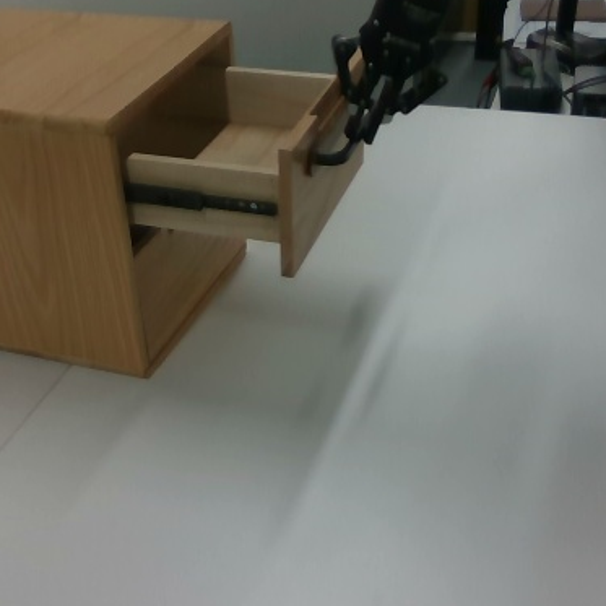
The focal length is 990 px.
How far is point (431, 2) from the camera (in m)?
1.00
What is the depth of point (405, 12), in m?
1.00
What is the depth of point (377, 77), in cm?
105.8
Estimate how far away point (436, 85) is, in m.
1.07
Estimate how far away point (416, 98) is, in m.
1.08
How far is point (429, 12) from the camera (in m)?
1.00
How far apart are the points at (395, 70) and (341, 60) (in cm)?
6.0
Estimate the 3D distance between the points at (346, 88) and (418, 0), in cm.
11.8
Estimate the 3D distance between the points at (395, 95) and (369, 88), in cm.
3.0
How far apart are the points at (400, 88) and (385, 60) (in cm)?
3.7
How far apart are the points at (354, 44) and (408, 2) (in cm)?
7.4
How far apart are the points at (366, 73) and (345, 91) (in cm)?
3.5
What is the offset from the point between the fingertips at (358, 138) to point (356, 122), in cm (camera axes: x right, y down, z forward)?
-0.5, -1.3, -2.3
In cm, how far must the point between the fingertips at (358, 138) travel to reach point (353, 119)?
2.8
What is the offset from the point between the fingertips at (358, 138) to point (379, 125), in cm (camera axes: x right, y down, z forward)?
2.2, -1.1, -1.4
